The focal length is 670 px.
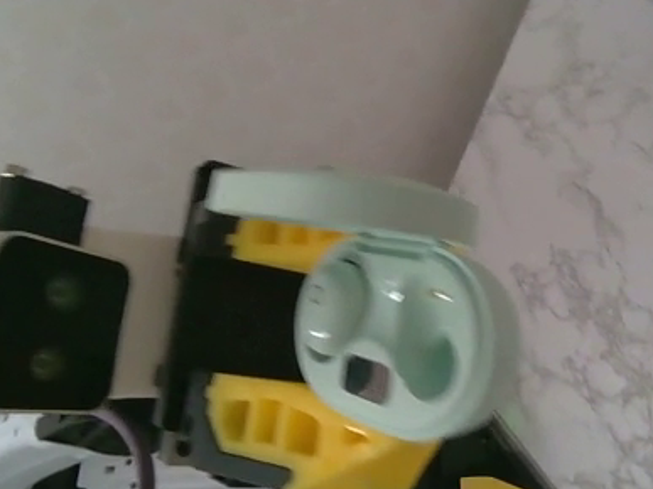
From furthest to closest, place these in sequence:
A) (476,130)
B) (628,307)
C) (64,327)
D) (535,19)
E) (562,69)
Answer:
(476,130)
(535,19)
(562,69)
(628,307)
(64,327)

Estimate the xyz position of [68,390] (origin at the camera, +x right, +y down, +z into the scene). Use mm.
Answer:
(-64, 37, 175)

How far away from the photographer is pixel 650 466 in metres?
0.41

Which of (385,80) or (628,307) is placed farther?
(385,80)

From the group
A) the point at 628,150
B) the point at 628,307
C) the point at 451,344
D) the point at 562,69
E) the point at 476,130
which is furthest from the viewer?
the point at 476,130

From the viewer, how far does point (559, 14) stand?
62.3cm

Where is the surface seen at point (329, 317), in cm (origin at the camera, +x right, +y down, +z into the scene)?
(0.1, 1.6, 14.5)

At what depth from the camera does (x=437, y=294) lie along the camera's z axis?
0.13 metres

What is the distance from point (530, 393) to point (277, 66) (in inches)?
16.03

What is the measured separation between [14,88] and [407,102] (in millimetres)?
387

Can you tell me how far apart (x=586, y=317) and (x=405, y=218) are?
44.1cm

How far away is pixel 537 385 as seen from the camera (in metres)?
0.53

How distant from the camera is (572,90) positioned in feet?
1.89

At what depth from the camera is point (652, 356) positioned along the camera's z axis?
43.3 centimetres

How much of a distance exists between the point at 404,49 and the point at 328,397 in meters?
0.63

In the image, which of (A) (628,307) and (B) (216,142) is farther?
(B) (216,142)

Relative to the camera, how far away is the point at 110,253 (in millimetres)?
203

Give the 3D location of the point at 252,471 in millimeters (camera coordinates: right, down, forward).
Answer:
(-18, 57, 169)

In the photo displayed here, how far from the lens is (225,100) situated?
2.270 feet

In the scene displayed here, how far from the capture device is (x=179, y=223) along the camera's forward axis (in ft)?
2.39

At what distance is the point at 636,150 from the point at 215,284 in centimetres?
40.1

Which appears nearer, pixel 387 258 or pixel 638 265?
pixel 387 258

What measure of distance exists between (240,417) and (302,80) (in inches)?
22.44
